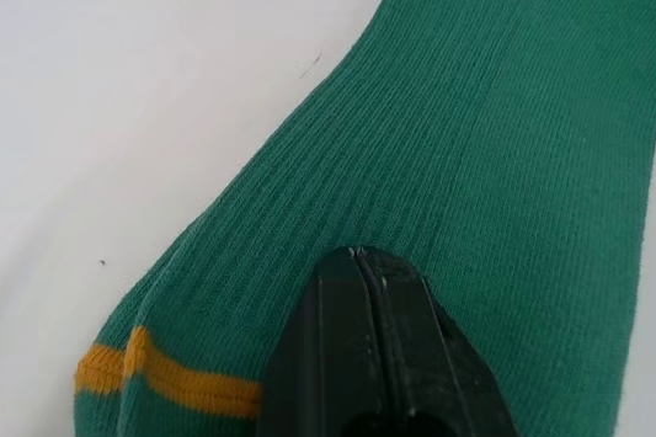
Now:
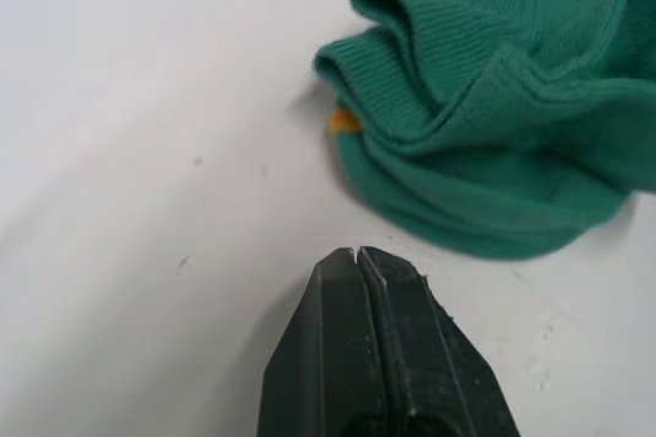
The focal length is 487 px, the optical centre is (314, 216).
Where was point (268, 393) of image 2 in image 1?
on the gripper
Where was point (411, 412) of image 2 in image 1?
on the gripper
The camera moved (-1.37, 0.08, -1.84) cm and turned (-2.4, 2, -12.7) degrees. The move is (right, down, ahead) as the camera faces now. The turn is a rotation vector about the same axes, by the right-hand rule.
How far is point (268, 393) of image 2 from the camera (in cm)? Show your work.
Same point in image 1: it moves with the camera, so can't triangulate
Depth by eye ≈ 6.6 cm
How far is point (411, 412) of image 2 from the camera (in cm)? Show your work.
Same point in image 1: it moves with the camera, so can't triangulate
Depth by eye ≈ 5.6 cm
